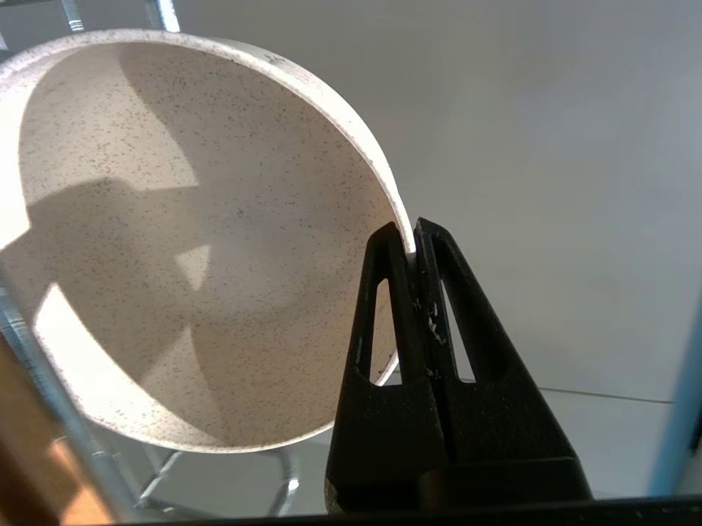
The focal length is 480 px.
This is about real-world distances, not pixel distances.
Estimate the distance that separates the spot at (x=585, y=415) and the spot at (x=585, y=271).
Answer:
It comes to 10.4 cm.
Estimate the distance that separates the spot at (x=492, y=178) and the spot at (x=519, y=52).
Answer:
It comes to 5.6 cm.
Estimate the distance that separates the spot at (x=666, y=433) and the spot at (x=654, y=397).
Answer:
It comes to 3.1 cm.
